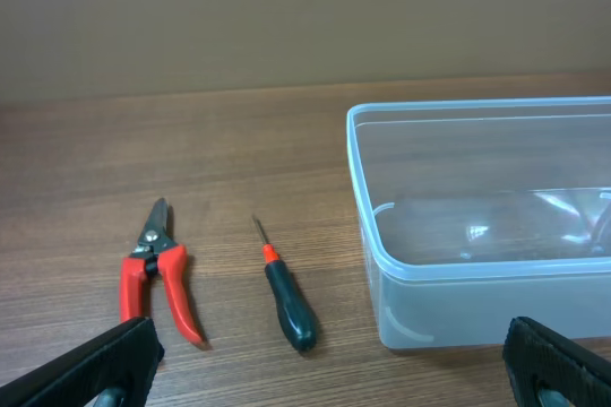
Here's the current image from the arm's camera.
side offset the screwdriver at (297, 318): Left 2.5 cm
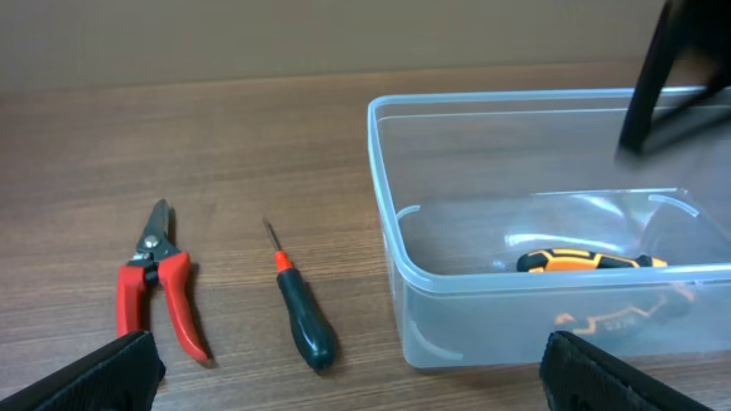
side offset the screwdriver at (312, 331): Left 2.5 cm
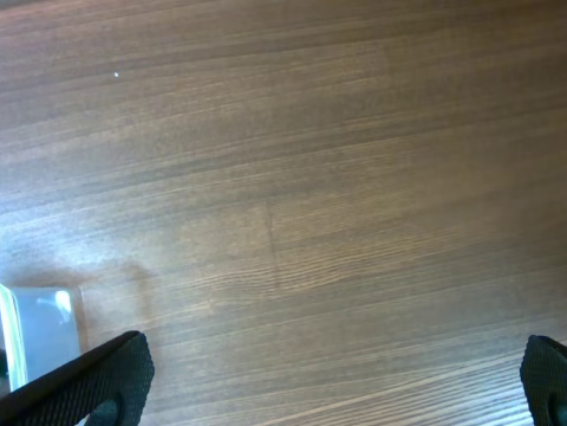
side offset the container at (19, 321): Left 25.5 cm
